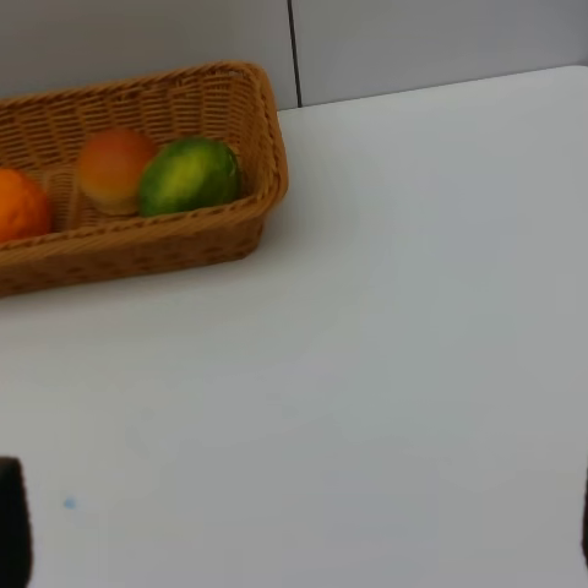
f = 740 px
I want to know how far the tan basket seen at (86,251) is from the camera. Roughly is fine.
From the viewpoint of this photo, the tan basket is 48 centimetres away.
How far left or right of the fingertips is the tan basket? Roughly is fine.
The lateral shift required before the jaws line up with the tan basket is 13 centimetres left.
